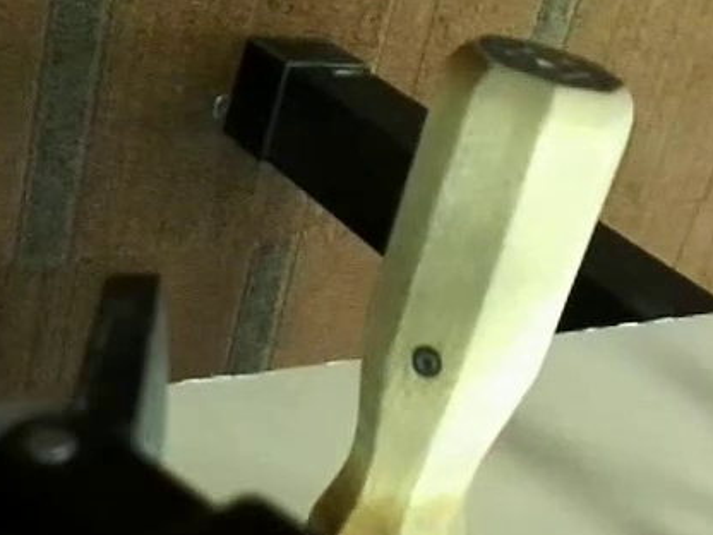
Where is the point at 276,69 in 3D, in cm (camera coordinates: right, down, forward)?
(-7.5, -18.5, 115.9)

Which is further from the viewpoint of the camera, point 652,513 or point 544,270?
point 652,513

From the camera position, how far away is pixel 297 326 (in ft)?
4.659

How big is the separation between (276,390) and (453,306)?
369mm

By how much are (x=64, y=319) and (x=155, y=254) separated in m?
0.110

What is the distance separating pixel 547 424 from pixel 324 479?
14.1cm

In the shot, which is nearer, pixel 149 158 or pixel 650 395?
pixel 650 395

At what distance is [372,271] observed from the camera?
4.765 ft

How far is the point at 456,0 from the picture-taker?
133.8cm

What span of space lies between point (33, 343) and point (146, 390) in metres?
1.117

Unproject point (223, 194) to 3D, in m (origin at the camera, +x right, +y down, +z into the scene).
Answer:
(-0.135, -0.074, 1.263)

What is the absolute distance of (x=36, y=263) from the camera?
116.9 cm

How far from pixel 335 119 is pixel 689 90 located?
2.389 feet

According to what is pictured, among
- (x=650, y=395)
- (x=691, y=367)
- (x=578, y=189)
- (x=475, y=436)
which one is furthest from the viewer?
(x=691, y=367)

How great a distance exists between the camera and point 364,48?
129.2 cm

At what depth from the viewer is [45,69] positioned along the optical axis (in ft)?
3.523

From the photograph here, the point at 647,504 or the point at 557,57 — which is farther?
the point at 647,504

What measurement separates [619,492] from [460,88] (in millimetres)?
421

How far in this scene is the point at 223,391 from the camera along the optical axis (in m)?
0.577

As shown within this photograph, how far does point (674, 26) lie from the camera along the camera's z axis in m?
1.586

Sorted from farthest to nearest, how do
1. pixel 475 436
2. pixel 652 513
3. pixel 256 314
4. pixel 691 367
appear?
pixel 256 314 → pixel 691 367 → pixel 652 513 → pixel 475 436

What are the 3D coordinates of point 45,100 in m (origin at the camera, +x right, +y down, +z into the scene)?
(-0.276, -0.148, 1.089)

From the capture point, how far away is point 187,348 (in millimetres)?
1333
